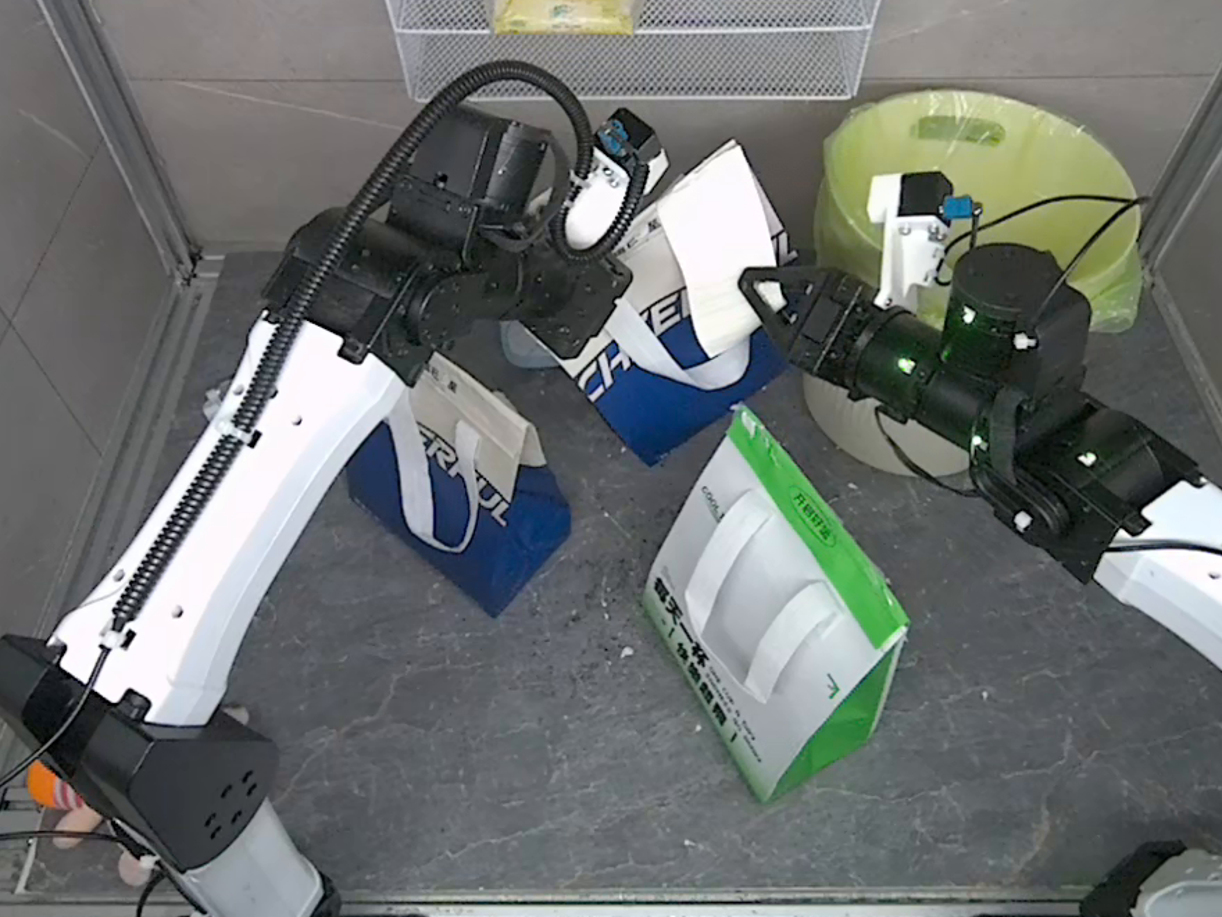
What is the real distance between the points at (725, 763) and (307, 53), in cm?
79.8
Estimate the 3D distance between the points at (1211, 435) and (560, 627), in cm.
74.8
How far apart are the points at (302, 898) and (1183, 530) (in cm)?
55.9
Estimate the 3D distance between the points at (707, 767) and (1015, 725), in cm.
27.1
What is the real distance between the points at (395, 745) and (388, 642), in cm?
9.3
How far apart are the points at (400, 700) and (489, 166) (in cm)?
56.4
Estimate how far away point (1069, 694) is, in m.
0.889
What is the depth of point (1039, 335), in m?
0.509
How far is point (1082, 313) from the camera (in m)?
0.516
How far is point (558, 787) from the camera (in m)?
0.837
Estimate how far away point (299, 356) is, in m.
0.461
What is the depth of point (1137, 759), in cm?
85.4
